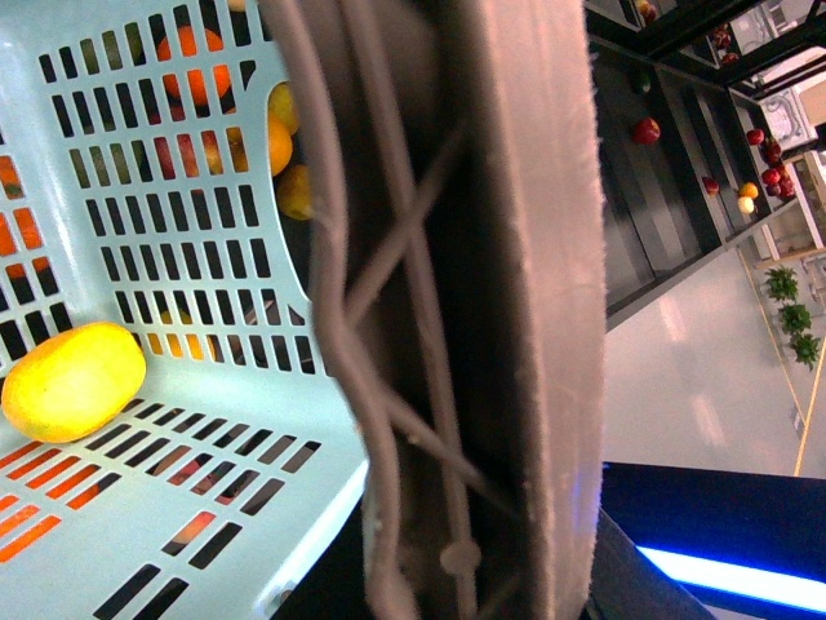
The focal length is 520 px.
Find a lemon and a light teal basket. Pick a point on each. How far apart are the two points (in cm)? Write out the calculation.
Lemon: at (84, 393), depth ≈ 27.5 cm
Light teal basket: at (239, 438), depth ≈ 27.3 cm
Offset across the image ≈ 8.7 cm
Depth offset = 27.5 − 27.3 = 0.2 cm
Total distance = √(offset across the image² + depth offset²) = √(8.7² + 0.2²) = 8.7 cm
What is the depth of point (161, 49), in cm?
24.7
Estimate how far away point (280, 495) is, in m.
0.24
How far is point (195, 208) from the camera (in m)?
0.27
